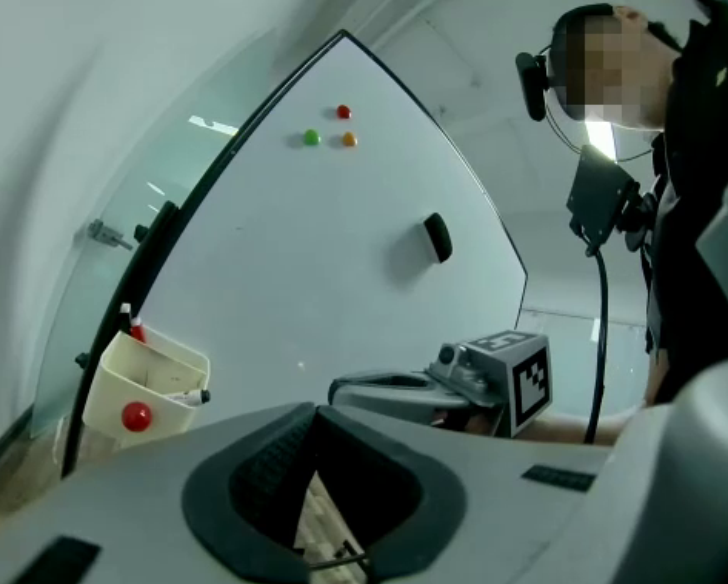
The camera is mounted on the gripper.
Check: the whiteboard at (330, 250) nearer than 20 centimeters to camera?
a) No
b) Yes
=> a) No
Any idea how far the whiteboard at (330, 250) is from pixel (197, 174)?
a) 125.4 centimeters
b) 82.2 centimeters
=> a) 125.4 centimeters
Pixel (513, 353) to the black eraser at (437, 239), how far?
a) 23.2 centimeters
b) 38.1 centimeters
=> b) 38.1 centimeters
Is pixel (314, 122) nearer to the camera than the black eraser at (437, 239), or the other way round?
a) the black eraser at (437, 239)
b) pixel (314, 122)
=> b) pixel (314, 122)
Along the viewing direction, how far away is pixel (513, 353)?
a) 29.1 centimeters
b) 6.3 centimeters
c) 17.5 centimeters
d) 10.5 centimeters
=> c) 17.5 centimeters
Along the viewing direction, how far away is pixel (143, 219)?
a) 22.4 centimeters
b) 74.9 centimeters
c) 136.9 centimeters
d) 41.0 centimeters
=> b) 74.9 centimeters
